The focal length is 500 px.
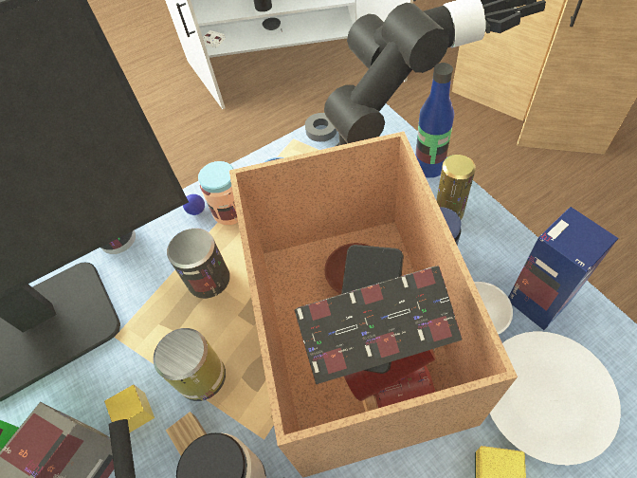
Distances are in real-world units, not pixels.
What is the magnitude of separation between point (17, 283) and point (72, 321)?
0.123 meters

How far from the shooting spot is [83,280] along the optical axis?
885 mm

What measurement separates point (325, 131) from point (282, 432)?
66.1cm

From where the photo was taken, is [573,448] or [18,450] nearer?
[18,450]

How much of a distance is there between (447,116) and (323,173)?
0.828ft

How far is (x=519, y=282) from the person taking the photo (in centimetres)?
73.9

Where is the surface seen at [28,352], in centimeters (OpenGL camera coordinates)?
(-45.9, -18.0, -82.0)

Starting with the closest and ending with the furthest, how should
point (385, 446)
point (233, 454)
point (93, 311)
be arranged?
point (233, 454) < point (385, 446) < point (93, 311)

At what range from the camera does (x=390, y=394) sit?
26.12 inches

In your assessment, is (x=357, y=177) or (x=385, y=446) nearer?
(x=385, y=446)

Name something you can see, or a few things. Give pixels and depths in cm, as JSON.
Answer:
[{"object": "bottle", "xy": [435, 123], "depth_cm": 84.0}, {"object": "can", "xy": [198, 263], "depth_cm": 76.6}, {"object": "jar", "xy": [219, 192], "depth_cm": 85.3}]

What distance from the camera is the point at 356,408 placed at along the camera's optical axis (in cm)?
72.8

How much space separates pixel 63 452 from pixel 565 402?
0.665 m

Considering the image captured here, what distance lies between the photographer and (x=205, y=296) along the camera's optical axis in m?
0.843

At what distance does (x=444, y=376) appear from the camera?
0.740 meters

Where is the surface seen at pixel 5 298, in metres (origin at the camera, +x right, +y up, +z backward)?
(-0.464, -0.088, -0.770)

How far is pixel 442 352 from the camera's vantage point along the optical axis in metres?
0.761

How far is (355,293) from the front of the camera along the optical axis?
0.575 meters
